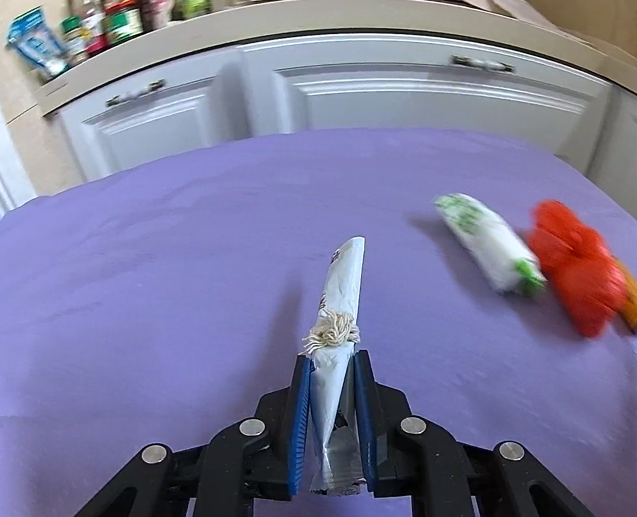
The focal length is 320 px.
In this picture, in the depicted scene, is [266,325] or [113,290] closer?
[266,325]

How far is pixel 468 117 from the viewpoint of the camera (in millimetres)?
494

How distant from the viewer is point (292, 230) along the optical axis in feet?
0.71

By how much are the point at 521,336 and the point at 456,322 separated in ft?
0.12

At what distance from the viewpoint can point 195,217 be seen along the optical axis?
237mm

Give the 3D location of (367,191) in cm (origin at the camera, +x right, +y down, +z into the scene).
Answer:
(3.8, -5.2, 24.4)

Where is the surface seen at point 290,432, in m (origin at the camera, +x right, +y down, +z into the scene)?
(-0.008, 0.045, 0.074)

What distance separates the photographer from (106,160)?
20.44 inches

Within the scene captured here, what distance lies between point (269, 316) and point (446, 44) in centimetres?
49.9

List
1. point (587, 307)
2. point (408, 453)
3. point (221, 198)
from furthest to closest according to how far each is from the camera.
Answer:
point (221, 198) → point (587, 307) → point (408, 453)

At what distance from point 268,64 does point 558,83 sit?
542 mm

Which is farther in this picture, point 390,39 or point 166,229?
point 390,39

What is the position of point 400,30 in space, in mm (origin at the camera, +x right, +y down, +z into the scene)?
(126, -375, 416)

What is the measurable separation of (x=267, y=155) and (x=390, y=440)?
0.28 m

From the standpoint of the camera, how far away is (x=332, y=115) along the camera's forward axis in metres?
0.49

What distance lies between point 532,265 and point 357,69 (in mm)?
421

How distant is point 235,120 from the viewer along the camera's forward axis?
51.3 cm

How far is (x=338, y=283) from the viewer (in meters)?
0.14

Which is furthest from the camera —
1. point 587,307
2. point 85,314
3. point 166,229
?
point 166,229

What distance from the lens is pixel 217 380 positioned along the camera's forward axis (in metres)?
0.14

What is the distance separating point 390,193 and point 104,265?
228 millimetres

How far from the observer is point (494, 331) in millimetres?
146
